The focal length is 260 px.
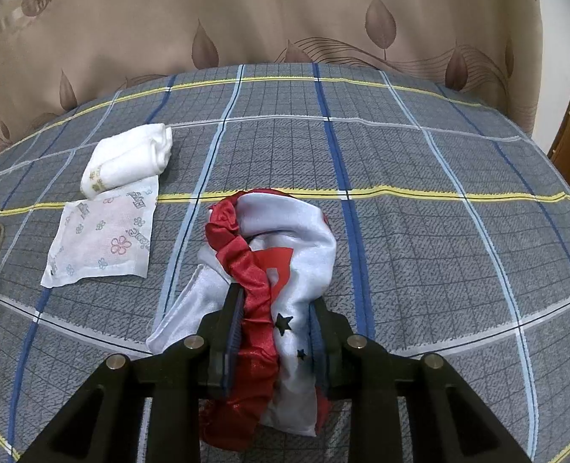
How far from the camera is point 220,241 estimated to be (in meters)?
0.120

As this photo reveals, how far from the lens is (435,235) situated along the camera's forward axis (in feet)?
0.497

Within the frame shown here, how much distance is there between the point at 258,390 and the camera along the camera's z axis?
8.3 cm

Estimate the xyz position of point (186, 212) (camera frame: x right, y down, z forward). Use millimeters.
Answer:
(-67, -13, 171)

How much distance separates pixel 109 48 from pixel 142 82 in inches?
3.59

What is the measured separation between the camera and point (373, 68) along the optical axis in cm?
33.5

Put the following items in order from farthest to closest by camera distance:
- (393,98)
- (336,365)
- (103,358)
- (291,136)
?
(393,98) > (291,136) > (103,358) > (336,365)

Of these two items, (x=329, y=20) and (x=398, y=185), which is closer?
(x=398, y=185)

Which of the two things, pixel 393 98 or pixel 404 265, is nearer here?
pixel 404 265

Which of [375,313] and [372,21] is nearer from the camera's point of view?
[375,313]

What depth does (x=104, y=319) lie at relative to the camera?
0.120m

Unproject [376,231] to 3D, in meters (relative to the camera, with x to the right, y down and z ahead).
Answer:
(0.057, 0.000, 0.155)

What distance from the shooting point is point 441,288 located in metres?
0.127

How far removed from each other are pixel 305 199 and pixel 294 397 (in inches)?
4.80

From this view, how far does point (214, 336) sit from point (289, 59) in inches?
15.31

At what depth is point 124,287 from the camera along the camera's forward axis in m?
0.134

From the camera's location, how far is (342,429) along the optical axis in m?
0.087

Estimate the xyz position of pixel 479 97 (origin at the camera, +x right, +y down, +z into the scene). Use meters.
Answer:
(0.361, -0.242, 0.334)

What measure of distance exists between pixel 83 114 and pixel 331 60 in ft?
1.372

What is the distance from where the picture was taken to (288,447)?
0.271 ft

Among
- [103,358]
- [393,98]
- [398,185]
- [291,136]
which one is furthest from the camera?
[393,98]

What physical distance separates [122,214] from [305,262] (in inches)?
5.14

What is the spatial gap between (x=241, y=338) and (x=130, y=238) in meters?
0.103
